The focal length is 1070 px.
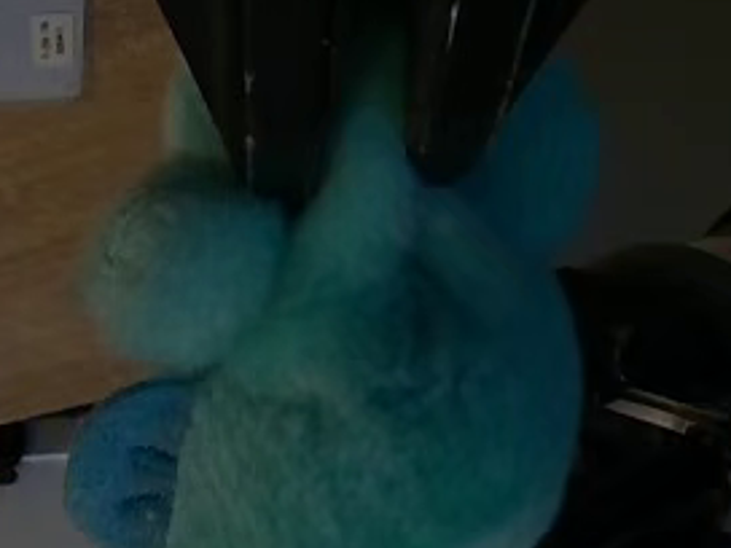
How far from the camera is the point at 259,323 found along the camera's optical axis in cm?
9.2

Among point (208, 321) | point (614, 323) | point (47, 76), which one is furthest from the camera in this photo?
point (47, 76)

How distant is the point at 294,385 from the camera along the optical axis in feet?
0.29

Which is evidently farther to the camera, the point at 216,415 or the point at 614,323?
the point at 614,323

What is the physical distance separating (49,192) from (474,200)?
311mm

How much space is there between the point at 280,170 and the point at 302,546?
32 millimetres

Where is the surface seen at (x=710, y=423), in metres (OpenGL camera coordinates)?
(0.061, -0.027, -0.196)

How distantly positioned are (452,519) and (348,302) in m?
0.02

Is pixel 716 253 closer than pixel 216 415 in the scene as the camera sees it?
No

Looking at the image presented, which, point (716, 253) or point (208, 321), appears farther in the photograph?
point (716, 253)

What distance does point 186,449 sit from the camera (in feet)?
0.32

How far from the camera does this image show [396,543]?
89mm

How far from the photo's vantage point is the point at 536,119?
0.340 feet

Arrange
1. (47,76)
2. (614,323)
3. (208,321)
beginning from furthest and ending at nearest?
(47,76), (614,323), (208,321)

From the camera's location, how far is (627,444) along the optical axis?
19.6cm

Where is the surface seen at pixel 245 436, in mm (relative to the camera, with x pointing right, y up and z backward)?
(-11, -14, -90)

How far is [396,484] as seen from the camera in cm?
8.8

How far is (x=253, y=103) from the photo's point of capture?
3.16 inches

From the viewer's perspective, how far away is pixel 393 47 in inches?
3.47

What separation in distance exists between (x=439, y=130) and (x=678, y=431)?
0.412ft

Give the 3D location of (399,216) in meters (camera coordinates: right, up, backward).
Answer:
(0.003, 0.005, -0.091)
